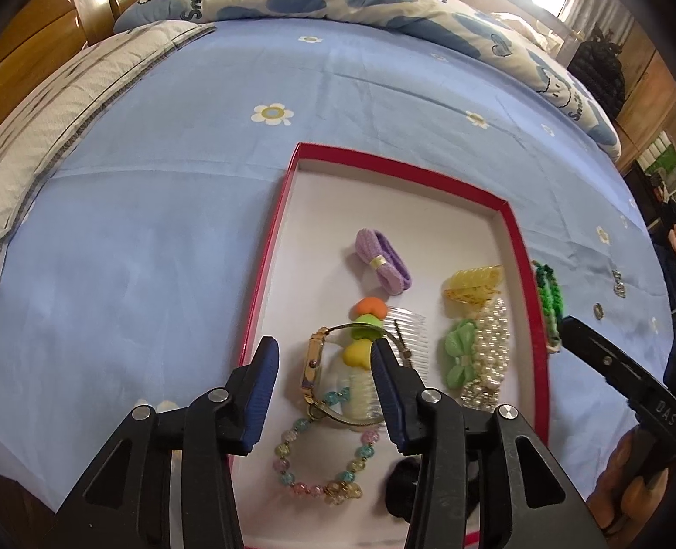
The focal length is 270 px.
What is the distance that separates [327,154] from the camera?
21.2 cm

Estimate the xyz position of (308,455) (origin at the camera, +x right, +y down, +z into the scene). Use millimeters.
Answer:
(-15, 101, 126)

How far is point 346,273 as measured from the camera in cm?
18.5

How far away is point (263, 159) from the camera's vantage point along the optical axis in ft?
0.72

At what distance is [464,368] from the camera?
15.1cm

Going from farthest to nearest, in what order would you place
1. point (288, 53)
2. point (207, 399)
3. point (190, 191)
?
point (288, 53), point (190, 191), point (207, 399)

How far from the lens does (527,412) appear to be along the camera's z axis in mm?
152

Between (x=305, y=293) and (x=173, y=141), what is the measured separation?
0.699 feet

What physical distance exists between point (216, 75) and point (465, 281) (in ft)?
1.34

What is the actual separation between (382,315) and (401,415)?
0.309ft

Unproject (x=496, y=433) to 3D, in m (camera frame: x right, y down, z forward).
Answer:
(0.048, 0.047, 0.060)

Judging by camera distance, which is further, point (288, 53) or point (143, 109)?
point (288, 53)

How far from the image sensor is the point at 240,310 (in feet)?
0.52

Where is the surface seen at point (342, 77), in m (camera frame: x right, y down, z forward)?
(0.010, -0.286, 0.315)

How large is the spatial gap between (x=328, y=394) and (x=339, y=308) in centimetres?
5.6

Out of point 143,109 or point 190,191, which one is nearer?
point 190,191

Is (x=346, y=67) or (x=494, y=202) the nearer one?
(x=494, y=202)

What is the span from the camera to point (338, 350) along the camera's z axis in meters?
0.16

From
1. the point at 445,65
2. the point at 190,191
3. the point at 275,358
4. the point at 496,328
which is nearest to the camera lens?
the point at 275,358

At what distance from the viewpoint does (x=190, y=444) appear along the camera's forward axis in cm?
5.2

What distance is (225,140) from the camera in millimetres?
223

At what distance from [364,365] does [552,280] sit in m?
0.22

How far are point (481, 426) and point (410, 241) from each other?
0.16 meters
